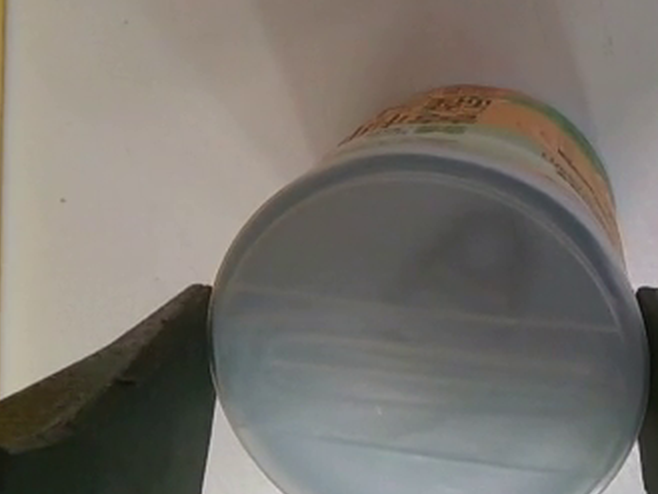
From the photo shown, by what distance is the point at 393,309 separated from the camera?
0.13 meters

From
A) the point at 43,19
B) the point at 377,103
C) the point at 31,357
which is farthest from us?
the point at 31,357

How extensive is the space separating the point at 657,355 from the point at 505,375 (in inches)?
0.97

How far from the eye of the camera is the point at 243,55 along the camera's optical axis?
0.21 metres

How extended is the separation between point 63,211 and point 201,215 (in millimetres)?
45

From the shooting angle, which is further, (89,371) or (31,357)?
(31,357)

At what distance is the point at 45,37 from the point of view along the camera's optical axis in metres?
0.23

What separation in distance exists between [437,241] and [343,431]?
3.9 centimetres

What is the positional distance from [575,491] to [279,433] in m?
0.05

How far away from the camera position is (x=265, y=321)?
136mm

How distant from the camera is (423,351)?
129 millimetres

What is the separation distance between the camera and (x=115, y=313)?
0.827ft

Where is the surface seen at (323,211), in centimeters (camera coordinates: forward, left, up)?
(12.9, 0.1, 0.6)

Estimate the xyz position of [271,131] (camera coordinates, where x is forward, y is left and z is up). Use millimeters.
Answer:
(216, 15, 32)

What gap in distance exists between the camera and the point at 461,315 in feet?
0.41

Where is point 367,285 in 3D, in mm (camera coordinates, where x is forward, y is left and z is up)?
(129, -7, -6)

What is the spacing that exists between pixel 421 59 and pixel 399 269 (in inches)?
3.47

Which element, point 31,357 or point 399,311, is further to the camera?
point 31,357

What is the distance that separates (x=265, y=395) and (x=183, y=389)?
0.079ft

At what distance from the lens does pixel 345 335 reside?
0.435 ft

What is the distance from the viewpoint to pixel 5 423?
0.09 m

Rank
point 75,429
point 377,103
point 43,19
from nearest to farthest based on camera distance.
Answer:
point 75,429
point 377,103
point 43,19

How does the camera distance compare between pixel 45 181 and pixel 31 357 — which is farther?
pixel 31 357
